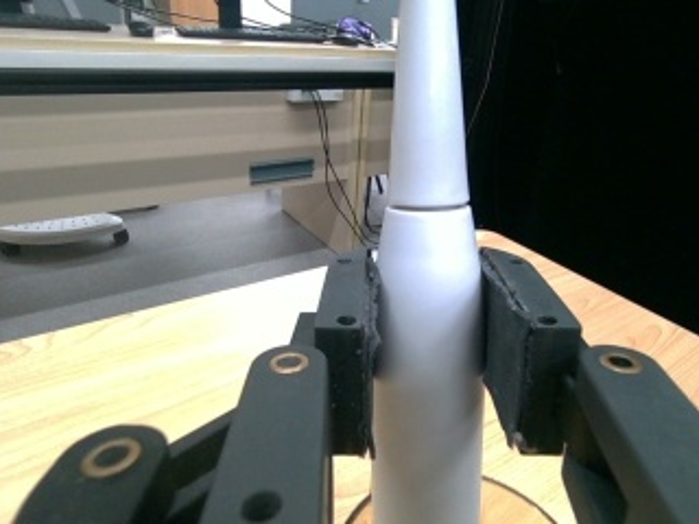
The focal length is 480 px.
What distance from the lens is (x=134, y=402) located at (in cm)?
31.8

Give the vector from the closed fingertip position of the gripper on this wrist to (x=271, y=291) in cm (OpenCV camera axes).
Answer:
(-8.8, 2.0, 33.5)

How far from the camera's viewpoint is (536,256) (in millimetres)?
547

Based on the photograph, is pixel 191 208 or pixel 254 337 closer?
pixel 254 337

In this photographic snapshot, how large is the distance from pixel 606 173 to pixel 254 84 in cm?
77.4

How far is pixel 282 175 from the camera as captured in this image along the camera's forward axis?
1.442 meters

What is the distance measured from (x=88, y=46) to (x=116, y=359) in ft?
2.927

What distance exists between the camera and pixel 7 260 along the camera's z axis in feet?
5.151

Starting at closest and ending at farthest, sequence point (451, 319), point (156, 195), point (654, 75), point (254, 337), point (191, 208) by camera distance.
point (451, 319), point (254, 337), point (654, 75), point (156, 195), point (191, 208)

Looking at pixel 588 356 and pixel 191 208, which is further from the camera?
pixel 191 208

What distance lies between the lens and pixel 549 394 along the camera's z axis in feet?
0.250

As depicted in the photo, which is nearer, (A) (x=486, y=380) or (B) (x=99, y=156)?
(A) (x=486, y=380)

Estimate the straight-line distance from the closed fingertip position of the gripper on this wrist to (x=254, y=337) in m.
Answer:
0.291

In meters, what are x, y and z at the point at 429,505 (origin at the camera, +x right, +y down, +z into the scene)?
(0.018, 0.054, 0.104)

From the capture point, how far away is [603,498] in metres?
0.062

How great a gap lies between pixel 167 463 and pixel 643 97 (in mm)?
1093

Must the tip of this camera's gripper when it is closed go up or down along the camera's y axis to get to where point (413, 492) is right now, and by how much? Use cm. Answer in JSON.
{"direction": "down", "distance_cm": 4.4}

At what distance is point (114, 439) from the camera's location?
0.061 m

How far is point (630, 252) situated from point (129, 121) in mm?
1188

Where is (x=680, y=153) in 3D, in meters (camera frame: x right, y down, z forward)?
(0.618, -0.202, 0.845)

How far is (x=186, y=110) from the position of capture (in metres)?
1.229

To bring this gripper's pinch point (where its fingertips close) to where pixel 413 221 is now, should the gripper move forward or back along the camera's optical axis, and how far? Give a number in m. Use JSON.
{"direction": "back", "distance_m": 0.021}

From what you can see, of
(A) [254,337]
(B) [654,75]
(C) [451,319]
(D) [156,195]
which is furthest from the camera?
(D) [156,195]

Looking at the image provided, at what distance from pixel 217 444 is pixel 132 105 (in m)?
1.269

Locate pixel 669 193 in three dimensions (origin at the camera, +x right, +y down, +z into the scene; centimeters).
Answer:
(61.7, -13.3, 87.5)

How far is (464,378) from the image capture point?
96 mm

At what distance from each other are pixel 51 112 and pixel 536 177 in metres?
1.152
